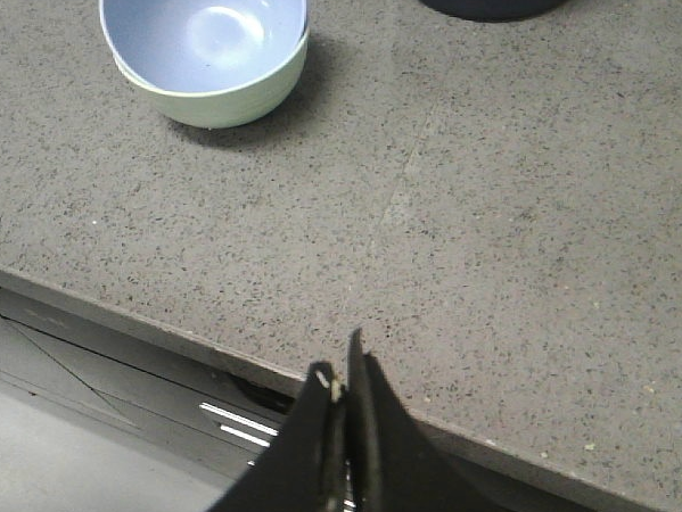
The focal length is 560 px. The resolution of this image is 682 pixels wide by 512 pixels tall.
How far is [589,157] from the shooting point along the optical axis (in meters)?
0.37

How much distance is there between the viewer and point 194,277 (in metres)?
0.34

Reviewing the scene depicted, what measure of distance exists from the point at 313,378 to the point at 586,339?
0.799 ft

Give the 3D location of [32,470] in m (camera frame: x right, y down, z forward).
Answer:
(-0.595, 0.414, 1.089)

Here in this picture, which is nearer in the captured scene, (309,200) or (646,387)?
(646,387)

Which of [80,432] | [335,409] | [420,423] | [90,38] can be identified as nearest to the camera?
[335,409]

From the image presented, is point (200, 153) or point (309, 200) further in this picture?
point (200, 153)

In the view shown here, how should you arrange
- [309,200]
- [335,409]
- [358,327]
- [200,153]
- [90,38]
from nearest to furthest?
[335,409] → [358,327] → [309,200] → [200,153] → [90,38]

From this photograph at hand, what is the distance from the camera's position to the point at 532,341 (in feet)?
1.00

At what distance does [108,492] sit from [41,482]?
5.41 inches

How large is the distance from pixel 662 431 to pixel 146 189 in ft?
1.09

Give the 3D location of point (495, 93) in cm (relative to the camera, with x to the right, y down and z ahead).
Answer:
(11.3, -11.9, 41.2)

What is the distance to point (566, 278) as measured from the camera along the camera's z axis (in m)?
0.33

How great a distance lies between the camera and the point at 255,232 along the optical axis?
0.36 metres

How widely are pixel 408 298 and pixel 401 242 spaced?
39 millimetres

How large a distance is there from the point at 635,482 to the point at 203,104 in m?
0.31

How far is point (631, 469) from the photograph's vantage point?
268 mm

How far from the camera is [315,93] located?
0.42m

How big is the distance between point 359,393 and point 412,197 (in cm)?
27.9

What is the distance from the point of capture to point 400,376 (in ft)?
0.98

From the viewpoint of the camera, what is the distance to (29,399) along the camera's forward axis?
116.0 centimetres

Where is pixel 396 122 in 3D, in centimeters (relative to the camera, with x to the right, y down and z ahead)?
(4.0, -9.6, 40.1)

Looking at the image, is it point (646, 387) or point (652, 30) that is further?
point (652, 30)
